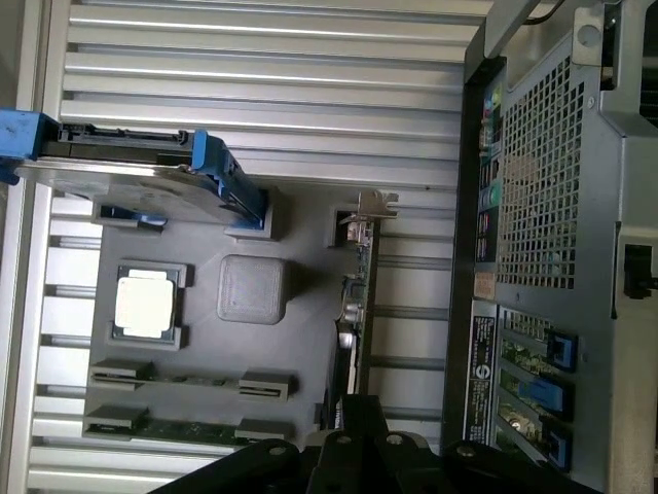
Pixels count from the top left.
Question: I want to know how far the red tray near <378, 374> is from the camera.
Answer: I can't see the red tray here.

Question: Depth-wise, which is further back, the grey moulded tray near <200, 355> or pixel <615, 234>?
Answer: It would be the grey moulded tray near <200, 355>.

